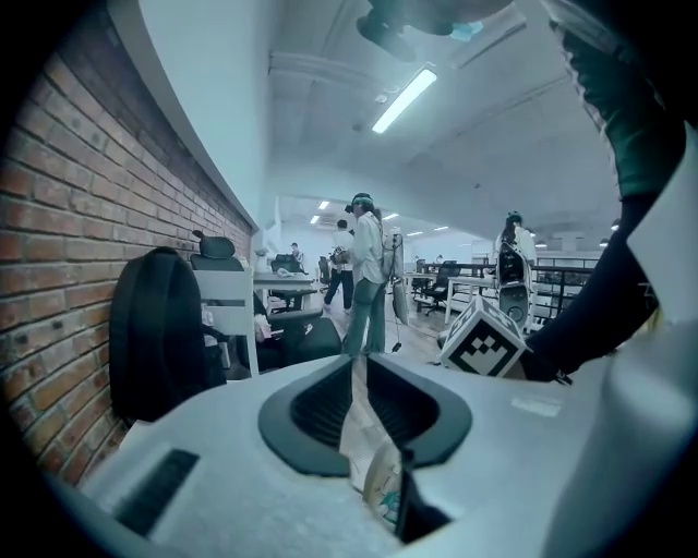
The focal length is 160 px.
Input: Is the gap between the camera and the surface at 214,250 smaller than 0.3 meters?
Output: No
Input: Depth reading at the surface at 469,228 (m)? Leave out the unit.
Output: 4.1
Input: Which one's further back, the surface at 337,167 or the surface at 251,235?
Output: surface at 337,167
